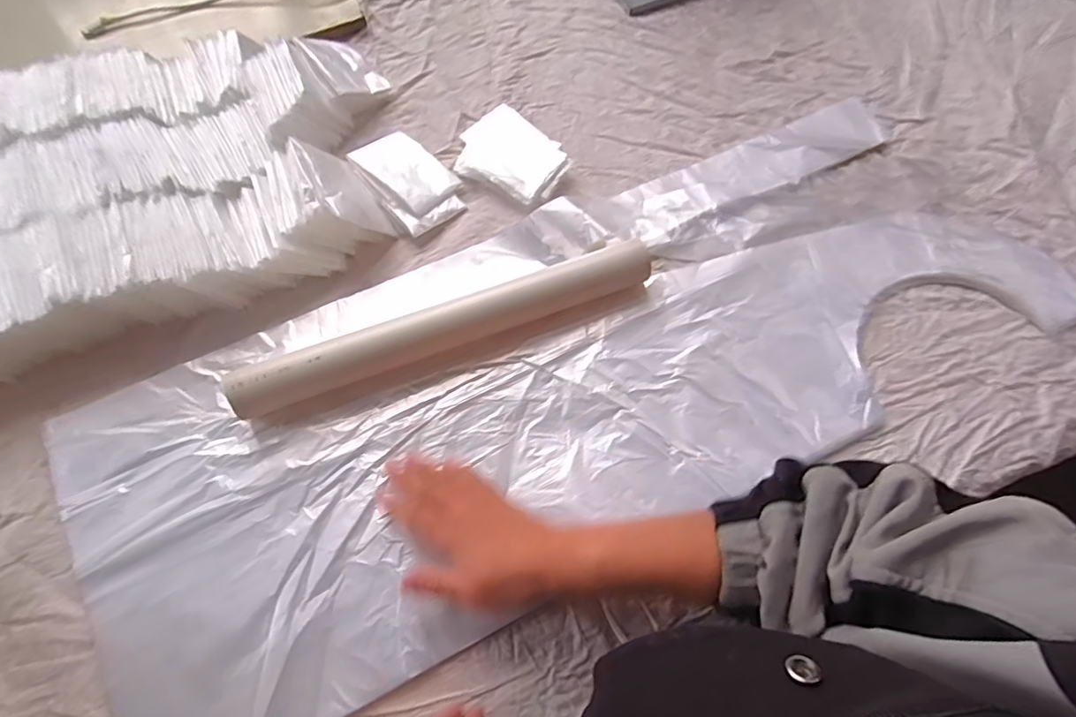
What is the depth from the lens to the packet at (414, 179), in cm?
53.0
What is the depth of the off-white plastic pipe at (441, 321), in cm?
45.8
